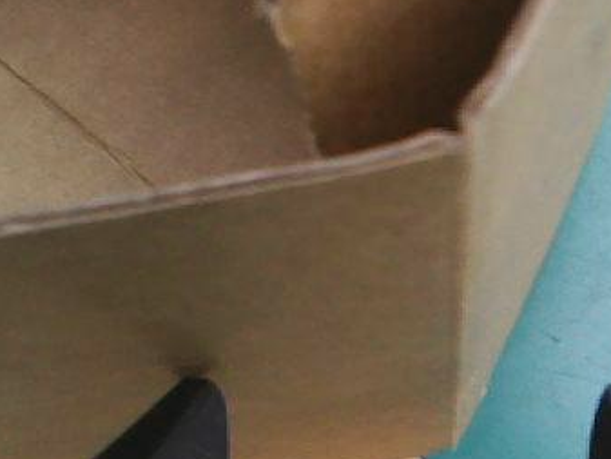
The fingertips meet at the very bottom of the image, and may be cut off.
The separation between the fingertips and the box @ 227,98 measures 18.4 cm.
